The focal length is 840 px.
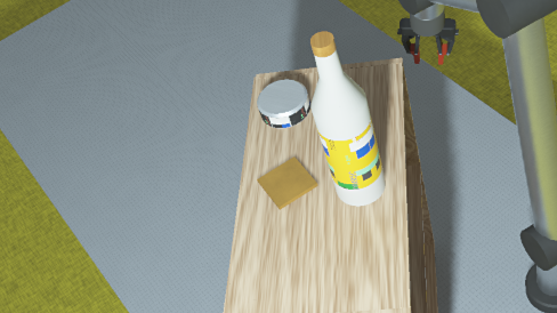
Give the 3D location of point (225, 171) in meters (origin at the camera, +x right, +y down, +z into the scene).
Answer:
(-0.131, 0.038, 2.126)

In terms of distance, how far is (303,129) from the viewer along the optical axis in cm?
137.4

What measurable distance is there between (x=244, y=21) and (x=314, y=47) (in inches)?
57.95

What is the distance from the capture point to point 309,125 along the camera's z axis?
1377mm

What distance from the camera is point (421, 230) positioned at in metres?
1.529

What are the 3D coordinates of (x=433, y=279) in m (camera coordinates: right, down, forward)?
(0.327, 0.260, 1.777)

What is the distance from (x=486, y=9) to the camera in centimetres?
123.3

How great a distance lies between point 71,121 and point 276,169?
1.204 meters

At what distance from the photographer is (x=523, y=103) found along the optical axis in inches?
52.07

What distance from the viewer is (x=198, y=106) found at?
90.52 inches

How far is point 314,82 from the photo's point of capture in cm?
143.7

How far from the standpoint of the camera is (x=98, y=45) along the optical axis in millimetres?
2570

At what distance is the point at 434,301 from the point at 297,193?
599 mm

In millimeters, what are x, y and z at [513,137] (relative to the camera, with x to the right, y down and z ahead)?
(558, -44, 1978)

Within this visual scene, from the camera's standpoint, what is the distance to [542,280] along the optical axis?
163.7 centimetres
